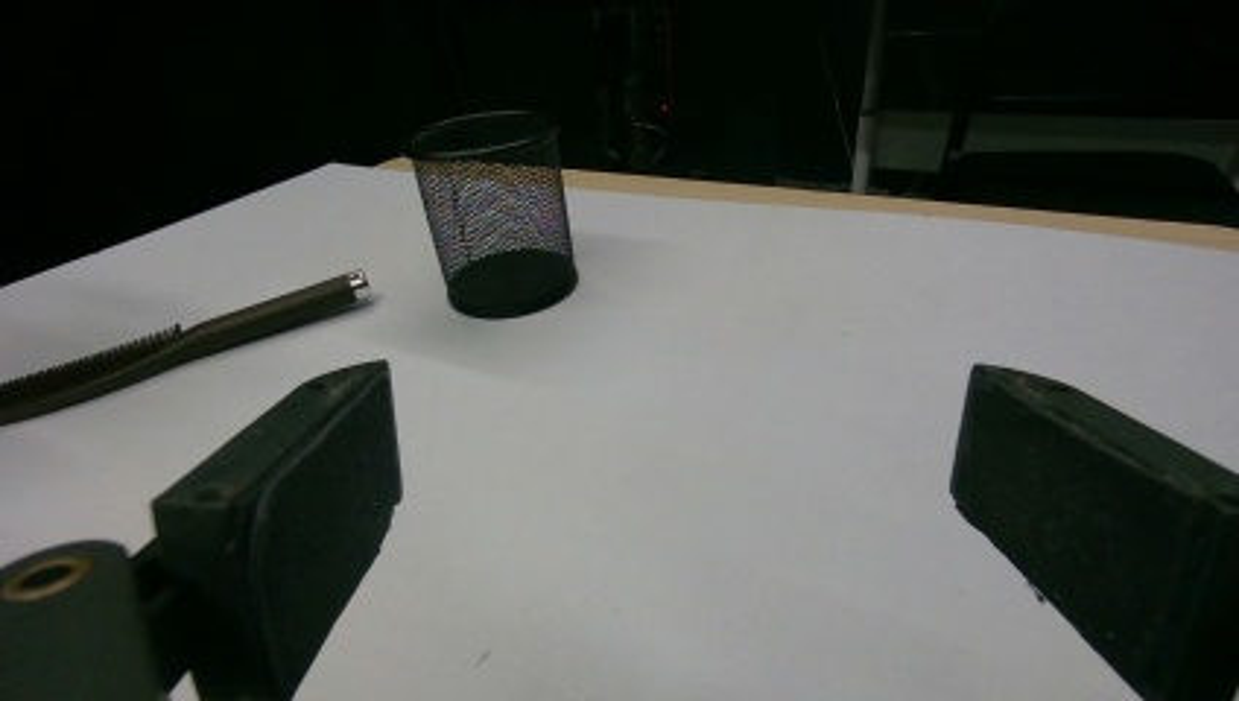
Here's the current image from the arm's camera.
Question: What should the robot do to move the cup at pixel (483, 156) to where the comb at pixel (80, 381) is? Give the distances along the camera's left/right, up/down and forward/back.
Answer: left 8.8 in, then down 4.5 in, then forward 0.9 in

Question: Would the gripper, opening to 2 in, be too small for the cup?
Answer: yes

